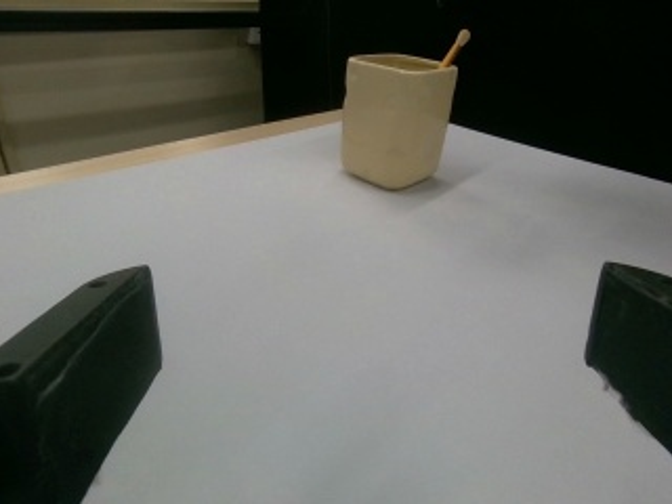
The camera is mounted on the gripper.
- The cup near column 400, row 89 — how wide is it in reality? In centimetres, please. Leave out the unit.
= 9.9
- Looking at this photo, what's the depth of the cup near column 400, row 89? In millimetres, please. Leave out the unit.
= 383
